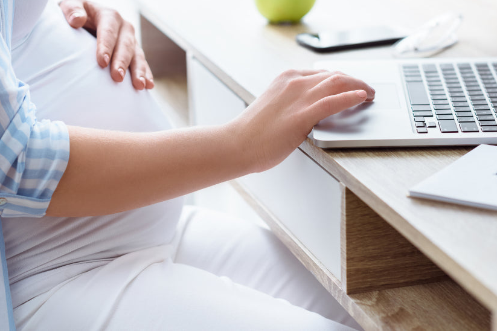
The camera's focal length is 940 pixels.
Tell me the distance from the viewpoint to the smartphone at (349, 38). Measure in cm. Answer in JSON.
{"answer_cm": 117.9}
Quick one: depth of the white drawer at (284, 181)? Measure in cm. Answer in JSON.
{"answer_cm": 101.1}
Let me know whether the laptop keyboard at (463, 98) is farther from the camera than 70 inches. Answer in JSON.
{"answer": false}
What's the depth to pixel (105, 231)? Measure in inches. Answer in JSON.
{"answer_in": 37.5}
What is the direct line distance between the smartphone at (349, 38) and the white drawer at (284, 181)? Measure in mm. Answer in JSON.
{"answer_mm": 252}
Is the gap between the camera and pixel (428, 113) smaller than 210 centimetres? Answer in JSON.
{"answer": true}
